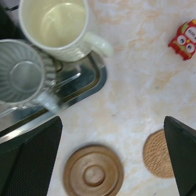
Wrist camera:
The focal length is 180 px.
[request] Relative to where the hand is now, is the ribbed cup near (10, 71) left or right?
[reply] left
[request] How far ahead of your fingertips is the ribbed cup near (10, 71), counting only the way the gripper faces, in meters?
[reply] 0.141
